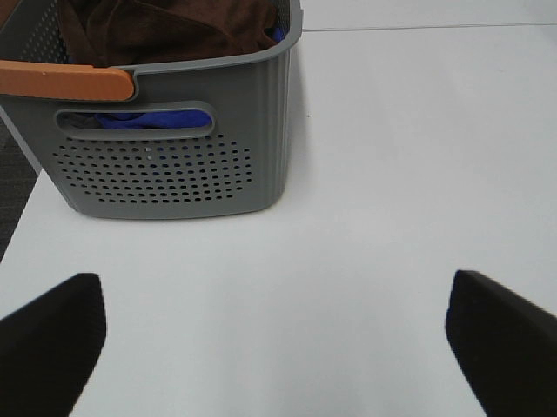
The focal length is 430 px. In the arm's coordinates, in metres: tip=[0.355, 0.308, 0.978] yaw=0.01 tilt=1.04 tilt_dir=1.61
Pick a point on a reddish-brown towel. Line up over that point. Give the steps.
Reddish-brown towel: at (164, 27)
Where the gripper would land: below the picture
Error right in the picture ≈ -0.118 m
Error up in the picture ≈ 0.366 m
Picture right, in the arm's axes = (cos(yaw), sin(yaw)) = (cos(0.01), sin(0.01)) = (1.000, 0.010)
Picture up, in the arm's axes = (-sin(yaw), cos(yaw)) = (-0.010, 1.000)
Move = error right × picture right + error up × picture up = -0.118 × (1.000, 0.010) + 0.366 × (-0.010, 1.000) = (-0.122, 0.365) m
Target = tip + move = (0.355, 0.308) + (-0.122, 0.365) = (0.233, 0.673) m
Distance to move = √((-0.122)² + 0.365²) = 0.385 m
Lined up before the move (within 0.02 m)? 0.385 ≥ 0.02, so no
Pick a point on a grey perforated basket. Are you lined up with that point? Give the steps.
Grey perforated basket: at (164, 164)
Where the gripper would land: below the picture
Error right in the picture ≈ -0.101 m
Error up in the picture ≈ 0.205 m
Picture right, in the arm's axes = (cos(yaw), sin(yaw)) = (cos(0.01), sin(0.01)) = (1.000, 0.010)
Picture up, in the arm's axes = (-sin(yaw), cos(yaw)) = (-0.010, 1.000)
Move = error right × picture right + error up × picture up = -0.101 × (1.000, 0.010) + 0.205 × (-0.010, 1.000) = (-0.103, 0.204) m
Target = tip + move = (0.355, 0.308) + (-0.103, 0.204) = (0.252, 0.512) m
Distance to move = √((-0.103)² + 0.204²) = 0.229 m
Lined up (within 0.02 m)? 0.229 ≥ 0.02, so no
